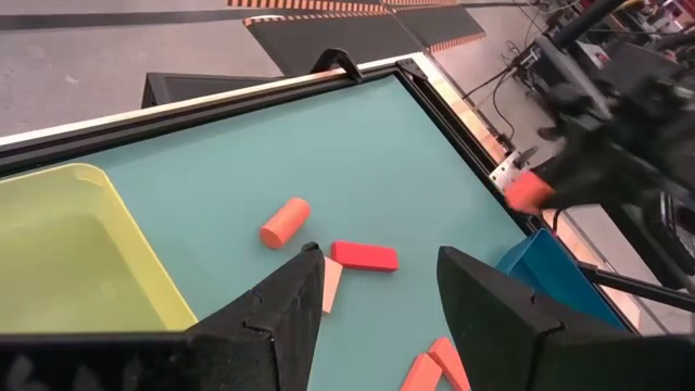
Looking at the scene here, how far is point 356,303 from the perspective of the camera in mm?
415

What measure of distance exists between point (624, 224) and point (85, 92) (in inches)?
69.02

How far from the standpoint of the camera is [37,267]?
0.28 m

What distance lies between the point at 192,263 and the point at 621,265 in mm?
1031

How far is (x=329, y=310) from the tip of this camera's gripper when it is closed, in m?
0.29

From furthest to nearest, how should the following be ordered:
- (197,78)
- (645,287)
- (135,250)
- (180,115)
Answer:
(197,78) → (645,287) → (180,115) → (135,250)

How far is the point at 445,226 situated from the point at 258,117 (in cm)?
33.0

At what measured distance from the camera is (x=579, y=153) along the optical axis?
308 mm

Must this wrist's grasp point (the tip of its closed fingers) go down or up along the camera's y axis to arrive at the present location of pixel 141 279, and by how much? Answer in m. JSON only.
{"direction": "down", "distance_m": 0.052}

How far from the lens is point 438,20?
3151 millimetres

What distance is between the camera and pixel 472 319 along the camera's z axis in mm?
82

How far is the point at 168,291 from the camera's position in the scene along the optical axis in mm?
280

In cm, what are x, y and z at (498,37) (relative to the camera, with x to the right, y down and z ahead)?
(158.4, -172.0, 372.2)

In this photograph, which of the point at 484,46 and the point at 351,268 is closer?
the point at 351,268

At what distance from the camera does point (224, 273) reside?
0.36 metres

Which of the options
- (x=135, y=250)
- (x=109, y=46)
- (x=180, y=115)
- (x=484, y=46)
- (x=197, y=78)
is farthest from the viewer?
(x=484, y=46)

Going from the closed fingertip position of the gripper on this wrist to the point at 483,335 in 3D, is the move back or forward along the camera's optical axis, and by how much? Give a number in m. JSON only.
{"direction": "back", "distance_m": 0.032}

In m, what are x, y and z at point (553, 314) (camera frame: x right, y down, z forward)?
(0.037, 0.021, 0.064)

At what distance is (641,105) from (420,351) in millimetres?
333

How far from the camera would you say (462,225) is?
58.7 centimetres

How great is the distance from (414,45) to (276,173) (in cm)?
258.2

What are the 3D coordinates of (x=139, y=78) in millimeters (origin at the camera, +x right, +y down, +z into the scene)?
(-842, -479, 1390)

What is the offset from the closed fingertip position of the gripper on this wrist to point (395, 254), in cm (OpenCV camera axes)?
(4.9, 5.5, 35.4)

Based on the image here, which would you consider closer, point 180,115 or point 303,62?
point 180,115

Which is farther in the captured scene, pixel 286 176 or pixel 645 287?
pixel 645 287

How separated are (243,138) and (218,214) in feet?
0.38

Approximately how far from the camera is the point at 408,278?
474 millimetres
